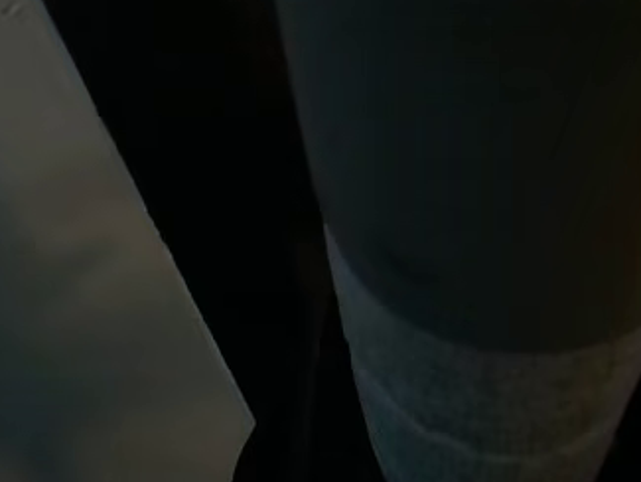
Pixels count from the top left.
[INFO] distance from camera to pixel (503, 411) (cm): 5.4
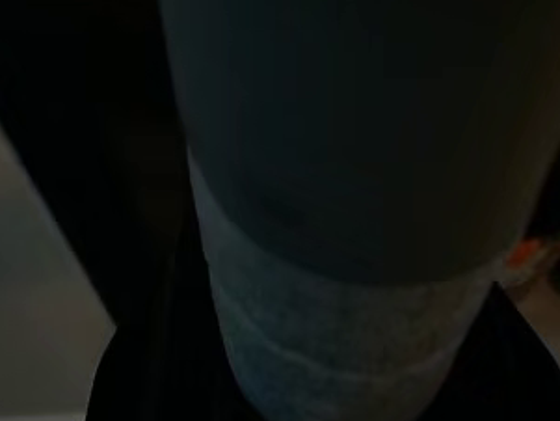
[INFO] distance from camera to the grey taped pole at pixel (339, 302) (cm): 5.6
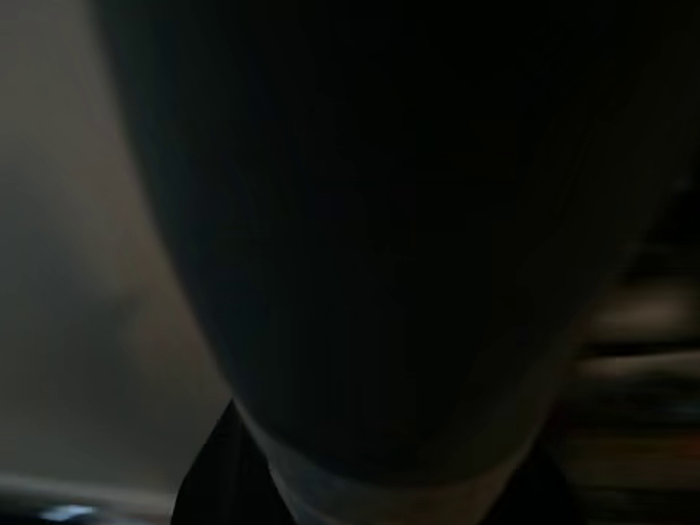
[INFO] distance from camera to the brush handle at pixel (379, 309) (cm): 5.1
